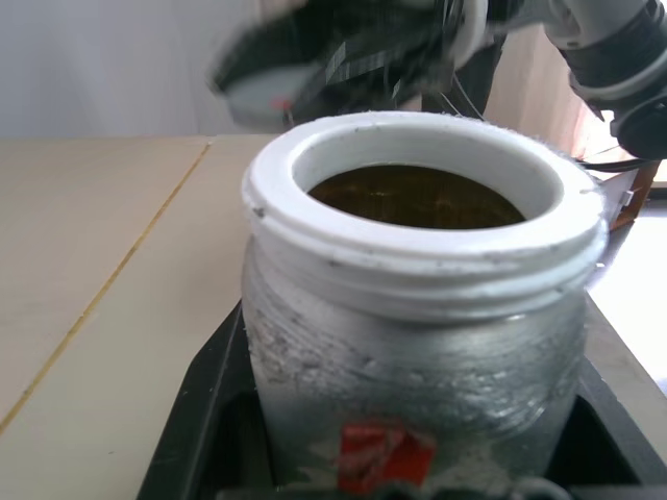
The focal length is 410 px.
> Which is nearer to the camera, would you say: the spot at pixel (448, 193) or the spot at pixel (581, 19)? Reply in plain English.
Should be the spot at pixel (448, 193).
> Looking at this photo, is the spot at pixel (143, 216) or the spot at pixel (647, 23) farther from where the picture was taken? Reply in plain English.
Probably the spot at pixel (143, 216).
> dist the spot at pixel (647, 23) to the spot at pixel (143, 216) in metres? Reply in plain English.
~0.446 m
> quick q: the spot at pixel (618, 115) farther from cam than the spot at pixel (122, 286)?
Nope
> Please estimate how far the spot at pixel (122, 286) lies from the spot at pixel (581, 19). Measure in metres. Reply in plain English.
My estimate is 0.376 m.
> How far does the spot at pixel (19, 383) lie from the point of view of this shot in metres? Reply in plain English.
Maybe 0.262 m.
> Tell me the distance between the spot at pixel (448, 193) and the spot at pixel (19, 383). Measure in metres. Reply in plain English.
It comes to 0.310 m.
